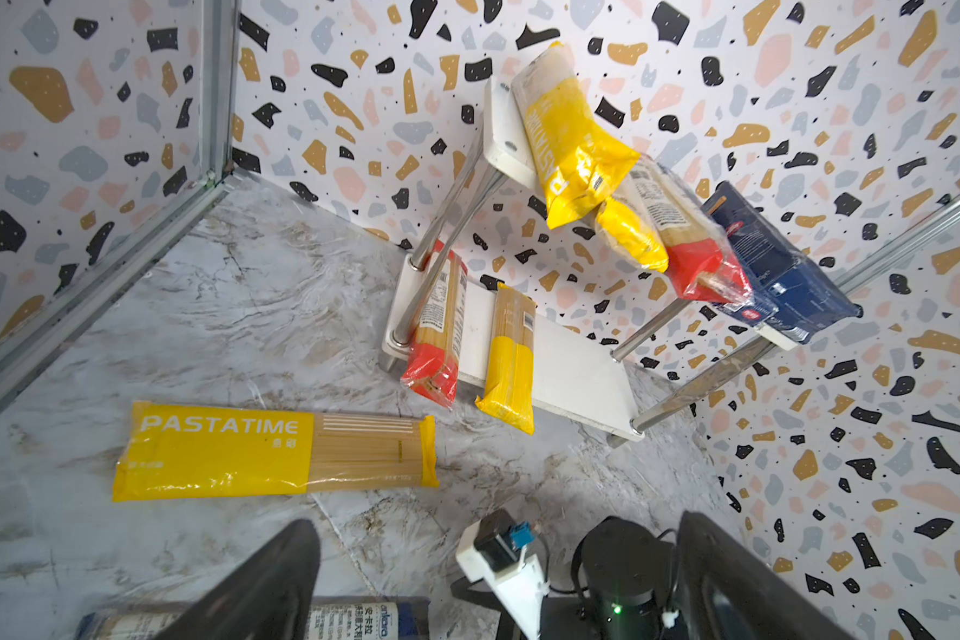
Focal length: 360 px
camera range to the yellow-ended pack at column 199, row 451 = 13.7 inches
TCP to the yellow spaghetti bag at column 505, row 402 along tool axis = 13.7 inches
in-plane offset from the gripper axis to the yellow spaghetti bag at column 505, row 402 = Right by 0.4 inches, down by 8.6 inches
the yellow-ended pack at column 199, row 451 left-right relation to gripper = Left
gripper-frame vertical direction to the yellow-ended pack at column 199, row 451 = Down
